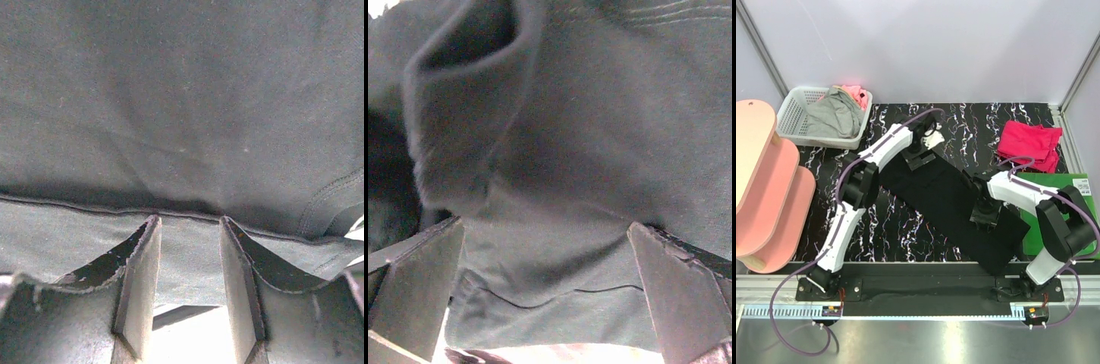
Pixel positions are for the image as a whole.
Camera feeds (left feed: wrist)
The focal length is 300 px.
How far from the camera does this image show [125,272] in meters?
0.082

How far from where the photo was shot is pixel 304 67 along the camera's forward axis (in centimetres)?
12.0

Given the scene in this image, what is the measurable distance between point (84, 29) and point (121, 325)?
9.3 cm

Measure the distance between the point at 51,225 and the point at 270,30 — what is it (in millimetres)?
138

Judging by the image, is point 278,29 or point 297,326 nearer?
point 297,326

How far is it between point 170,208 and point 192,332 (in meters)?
0.180

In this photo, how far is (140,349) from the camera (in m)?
0.094

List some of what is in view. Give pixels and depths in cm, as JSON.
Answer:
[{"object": "black cloth", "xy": [189, 259], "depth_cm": 19.3}]

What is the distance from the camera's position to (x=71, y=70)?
0.110 meters

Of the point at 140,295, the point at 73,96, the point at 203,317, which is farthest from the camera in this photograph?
the point at 203,317

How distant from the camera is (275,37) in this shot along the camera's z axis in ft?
0.361

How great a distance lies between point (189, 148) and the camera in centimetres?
14.1

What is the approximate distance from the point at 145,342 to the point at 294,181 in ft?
0.361

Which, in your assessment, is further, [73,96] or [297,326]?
[73,96]

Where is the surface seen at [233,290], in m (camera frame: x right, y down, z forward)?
(0.019, 0.040, 0.108)

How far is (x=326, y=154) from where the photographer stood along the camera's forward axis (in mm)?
150

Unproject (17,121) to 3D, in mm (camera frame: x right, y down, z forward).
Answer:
(-67, -24, 122)

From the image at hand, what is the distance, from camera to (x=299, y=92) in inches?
5.01
